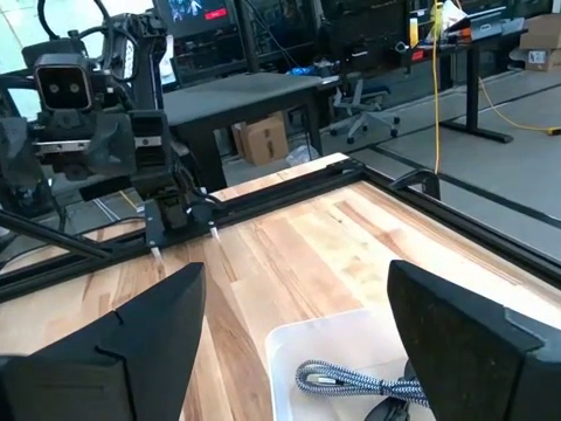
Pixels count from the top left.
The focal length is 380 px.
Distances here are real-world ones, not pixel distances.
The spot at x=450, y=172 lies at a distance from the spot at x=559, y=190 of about 62 cm.
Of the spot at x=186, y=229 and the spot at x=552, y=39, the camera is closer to the spot at x=186, y=229.
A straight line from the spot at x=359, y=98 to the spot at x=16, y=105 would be 278 cm long.
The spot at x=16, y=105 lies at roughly 267 cm from the camera.
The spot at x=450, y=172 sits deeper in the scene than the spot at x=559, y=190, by 44 cm.
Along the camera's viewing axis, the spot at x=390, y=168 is 285 cm out.
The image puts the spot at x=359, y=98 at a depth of 347 cm.
